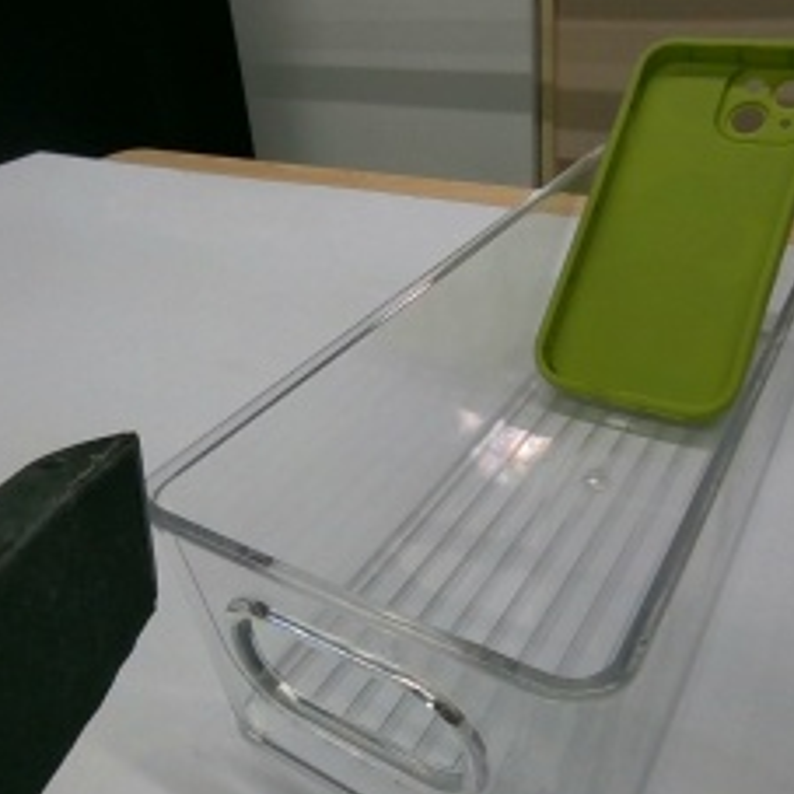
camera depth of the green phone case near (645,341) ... 28.0 centimeters.
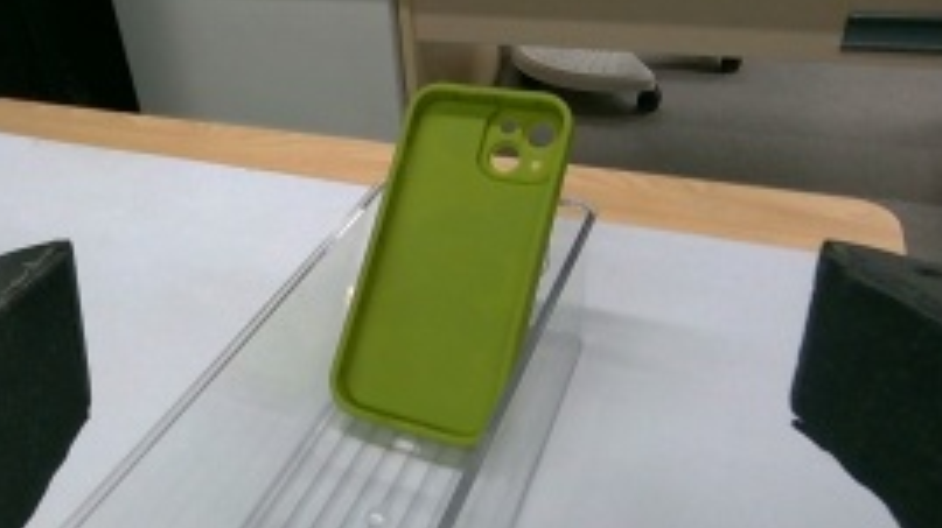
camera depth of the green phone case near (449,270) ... 32.7 centimeters.
